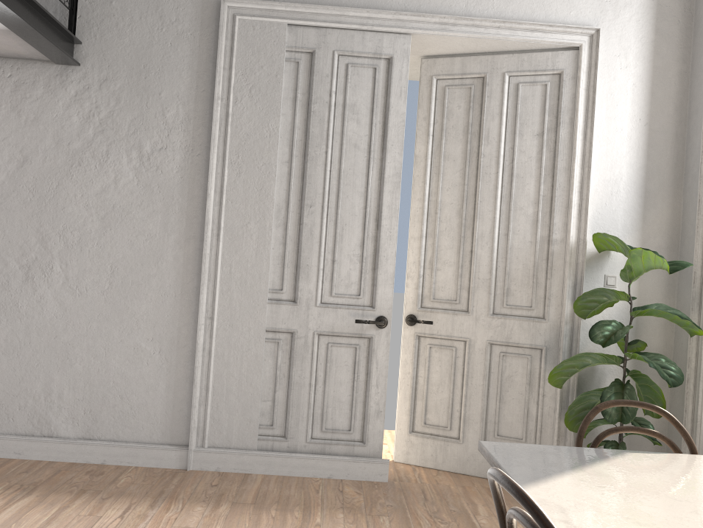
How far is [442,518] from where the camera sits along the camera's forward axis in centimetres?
352

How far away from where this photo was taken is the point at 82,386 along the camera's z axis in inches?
159

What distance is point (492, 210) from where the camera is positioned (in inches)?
170

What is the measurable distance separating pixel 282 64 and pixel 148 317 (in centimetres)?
179

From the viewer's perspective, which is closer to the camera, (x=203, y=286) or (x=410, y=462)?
(x=203, y=286)

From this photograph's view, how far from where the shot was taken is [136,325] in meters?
4.05

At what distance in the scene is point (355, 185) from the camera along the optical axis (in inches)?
163

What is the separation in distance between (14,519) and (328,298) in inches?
80.6

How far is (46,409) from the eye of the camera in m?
4.03

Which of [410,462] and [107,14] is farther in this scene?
[410,462]

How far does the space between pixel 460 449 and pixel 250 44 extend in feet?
9.68

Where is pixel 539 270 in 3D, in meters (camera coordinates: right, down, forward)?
(1.21, 0.04, 4.22)

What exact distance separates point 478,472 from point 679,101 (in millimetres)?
2711

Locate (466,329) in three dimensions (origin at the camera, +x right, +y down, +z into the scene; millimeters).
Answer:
(766, 437, 4361)

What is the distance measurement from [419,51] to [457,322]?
1.86m

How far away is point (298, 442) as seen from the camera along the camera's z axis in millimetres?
4095

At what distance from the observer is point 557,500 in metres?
1.57

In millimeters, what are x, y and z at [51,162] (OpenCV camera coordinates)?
(-1867, -631, 4046)

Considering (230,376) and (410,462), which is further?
(410,462)

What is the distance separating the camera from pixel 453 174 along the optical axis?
4.45m

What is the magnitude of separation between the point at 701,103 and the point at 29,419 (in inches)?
180
